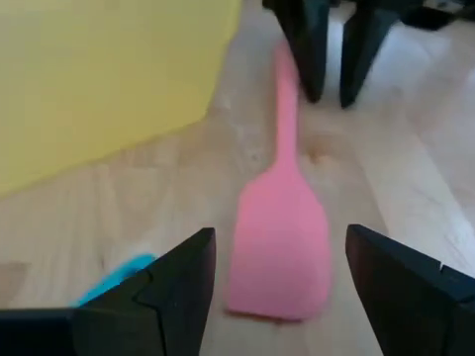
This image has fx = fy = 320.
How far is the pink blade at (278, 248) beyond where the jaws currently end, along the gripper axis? 0.4 in.
